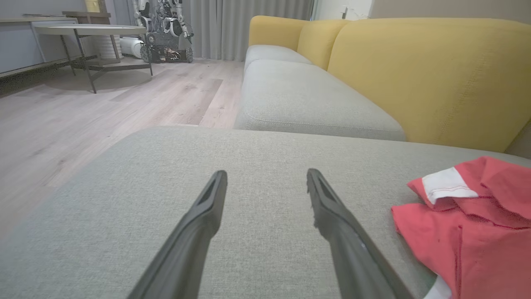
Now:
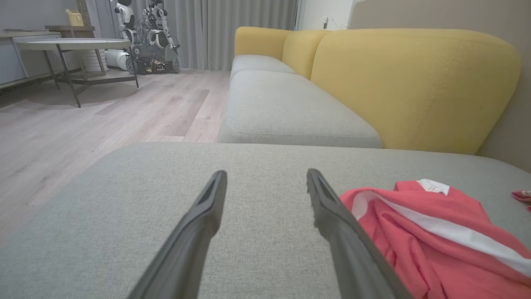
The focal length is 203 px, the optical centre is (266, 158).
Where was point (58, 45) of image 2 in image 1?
[75, 30]
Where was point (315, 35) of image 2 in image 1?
[334, 25]
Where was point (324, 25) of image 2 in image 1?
[343, 15]
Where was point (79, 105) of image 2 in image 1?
[94, 91]
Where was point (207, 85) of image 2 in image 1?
[220, 75]
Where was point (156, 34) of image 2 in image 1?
[170, 22]
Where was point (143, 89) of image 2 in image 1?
[157, 77]
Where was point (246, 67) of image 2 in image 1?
[261, 57]
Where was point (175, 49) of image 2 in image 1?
[189, 37]
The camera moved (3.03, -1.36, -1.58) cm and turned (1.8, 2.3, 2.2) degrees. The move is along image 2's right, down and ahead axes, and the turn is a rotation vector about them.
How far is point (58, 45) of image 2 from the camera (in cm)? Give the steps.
Same point in image 1: (75, 30)
Lens distortion: too large to triangulate
Estimated depth ≈ 133.5 cm
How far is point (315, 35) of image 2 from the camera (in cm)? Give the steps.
Same point in image 1: (334, 25)
Lens distortion: small
With the camera's turn undone = (334, 25) rotated by (-1.8, -2.3, -2.2) degrees = (319, 33)
Disparity in x = 319 - 315 = 4 px, too small to triangulate
Estimated depth ≈ 157.3 cm
